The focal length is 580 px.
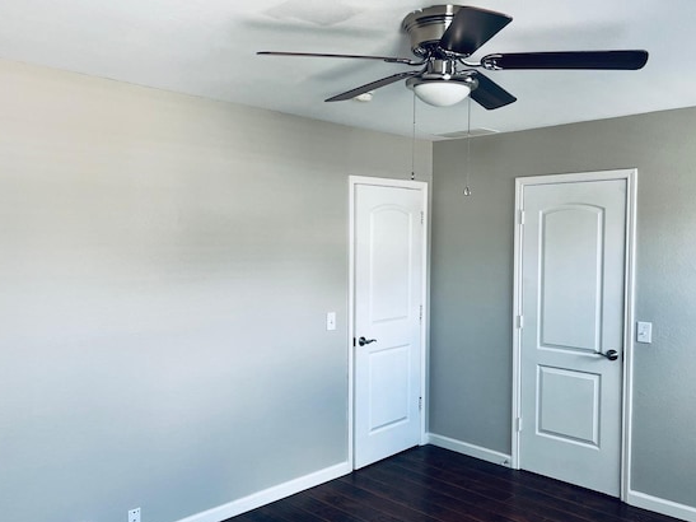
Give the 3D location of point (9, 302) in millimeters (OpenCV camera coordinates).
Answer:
(-1533, 188, 2641)

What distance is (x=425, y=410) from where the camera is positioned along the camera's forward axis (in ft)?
15.6

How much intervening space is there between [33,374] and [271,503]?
171cm

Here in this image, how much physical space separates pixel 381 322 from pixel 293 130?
61.6 inches

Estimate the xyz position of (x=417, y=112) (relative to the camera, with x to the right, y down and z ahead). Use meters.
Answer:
(0.44, -0.93, 3.64)

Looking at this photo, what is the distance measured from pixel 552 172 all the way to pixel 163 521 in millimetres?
3296

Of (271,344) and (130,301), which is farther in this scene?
(271,344)

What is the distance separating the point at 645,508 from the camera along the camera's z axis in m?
3.62

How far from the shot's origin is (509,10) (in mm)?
2025

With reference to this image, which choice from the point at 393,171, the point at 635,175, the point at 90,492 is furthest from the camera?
the point at 393,171

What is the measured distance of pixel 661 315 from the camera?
3.54m

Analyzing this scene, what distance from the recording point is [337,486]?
3.96 metres

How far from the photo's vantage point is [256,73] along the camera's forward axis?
2.82m

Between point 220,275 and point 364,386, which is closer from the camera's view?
point 220,275

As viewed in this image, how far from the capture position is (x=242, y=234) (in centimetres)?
353

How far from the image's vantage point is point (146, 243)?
310 centimetres

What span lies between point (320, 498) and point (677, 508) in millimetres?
2201

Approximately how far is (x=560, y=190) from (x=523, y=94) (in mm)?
1063

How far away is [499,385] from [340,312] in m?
1.34

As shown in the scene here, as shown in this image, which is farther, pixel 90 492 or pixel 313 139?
pixel 313 139

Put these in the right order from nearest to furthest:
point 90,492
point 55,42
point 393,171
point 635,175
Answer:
1. point 55,42
2. point 90,492
3. point 635,175
4. point 393,171

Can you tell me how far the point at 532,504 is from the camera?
12.1ft

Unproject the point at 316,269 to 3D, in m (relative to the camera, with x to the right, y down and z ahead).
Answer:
(-0.22, 0.06, 3.94)
